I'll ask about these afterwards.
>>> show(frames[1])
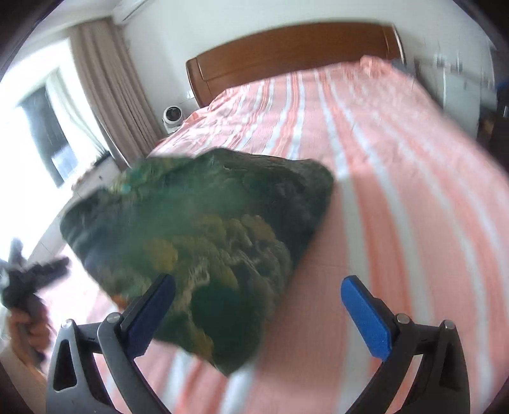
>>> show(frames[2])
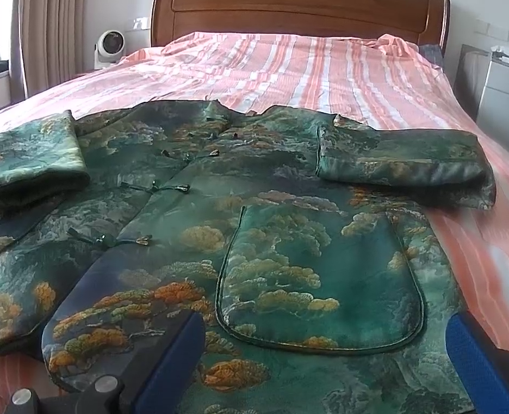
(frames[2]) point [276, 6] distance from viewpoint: 180.3 cm.
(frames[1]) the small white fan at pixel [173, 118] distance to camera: 173.9 cm.
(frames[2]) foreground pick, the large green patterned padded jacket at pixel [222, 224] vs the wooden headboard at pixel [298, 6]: The large green patterned padded jacket.
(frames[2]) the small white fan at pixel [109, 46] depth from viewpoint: 211.2 cm.
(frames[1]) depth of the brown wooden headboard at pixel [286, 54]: 111.8 cm.
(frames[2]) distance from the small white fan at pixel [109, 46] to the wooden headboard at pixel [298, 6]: 136.1 cm.
